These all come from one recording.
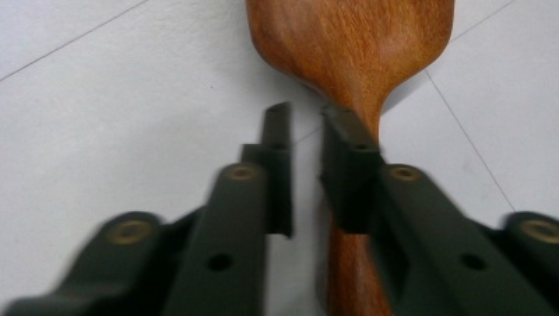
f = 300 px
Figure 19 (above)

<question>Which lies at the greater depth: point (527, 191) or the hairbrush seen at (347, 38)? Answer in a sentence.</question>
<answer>Point (527, 191) sits farther back.</answer>
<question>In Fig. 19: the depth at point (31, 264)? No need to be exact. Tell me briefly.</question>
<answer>Roughly 13 centimeters.</answer>
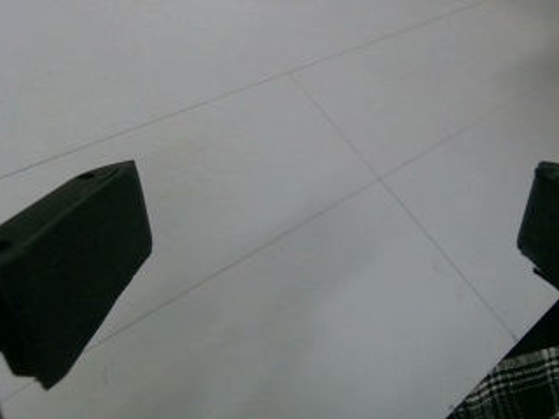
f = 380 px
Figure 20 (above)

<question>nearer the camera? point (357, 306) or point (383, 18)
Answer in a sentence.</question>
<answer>That's point (357, 306).</answer>
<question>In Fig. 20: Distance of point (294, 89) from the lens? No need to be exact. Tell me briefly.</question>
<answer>Maybe 24 centimeters.</answer>
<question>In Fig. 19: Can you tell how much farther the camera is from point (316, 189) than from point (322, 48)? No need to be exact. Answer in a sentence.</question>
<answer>Point (316, 189) is farther by 4 centimeters.</answer>
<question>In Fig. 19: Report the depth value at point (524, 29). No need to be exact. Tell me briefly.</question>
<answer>16 centimeters or so.</answer>
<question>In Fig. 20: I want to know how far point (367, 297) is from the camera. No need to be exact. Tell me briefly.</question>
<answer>18 centimeters or so.</answer>
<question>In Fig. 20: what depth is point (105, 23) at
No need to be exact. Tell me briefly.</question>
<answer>About 24 centimeters.</answer>
